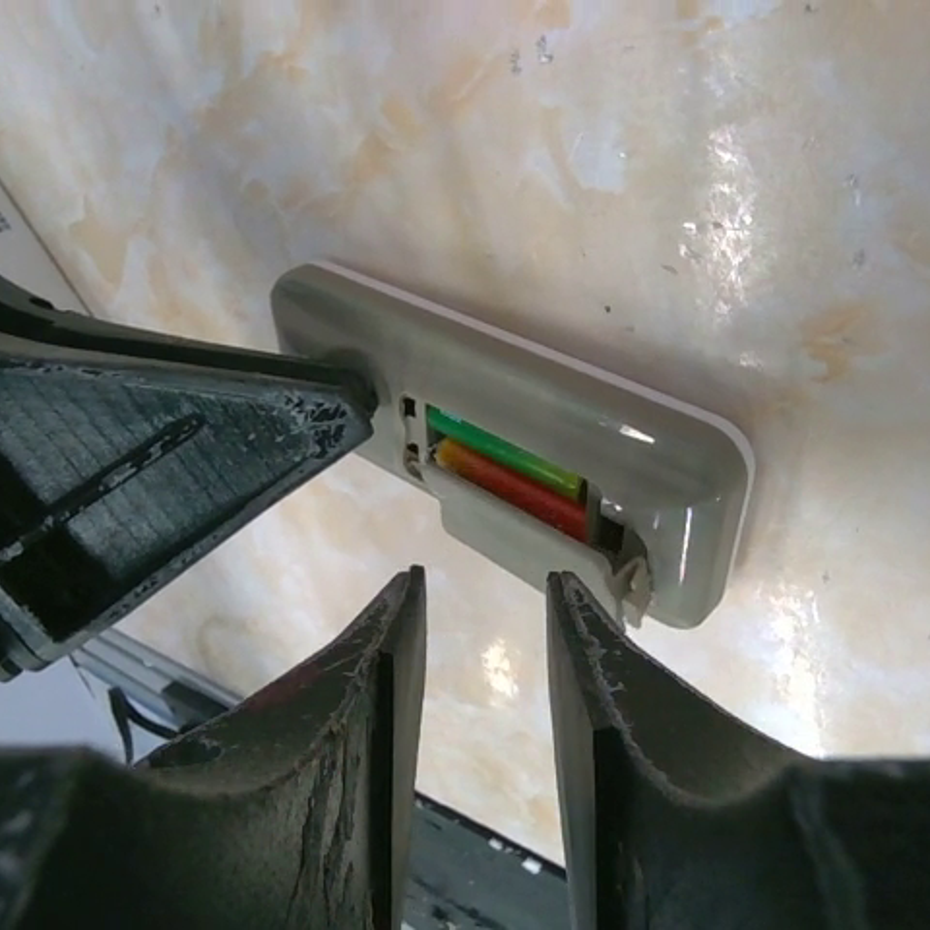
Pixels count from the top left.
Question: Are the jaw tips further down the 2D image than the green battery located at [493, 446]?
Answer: Yes.

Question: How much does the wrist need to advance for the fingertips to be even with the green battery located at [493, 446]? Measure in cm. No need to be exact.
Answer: 4 cm.

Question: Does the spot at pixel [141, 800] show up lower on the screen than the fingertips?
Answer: Yes.

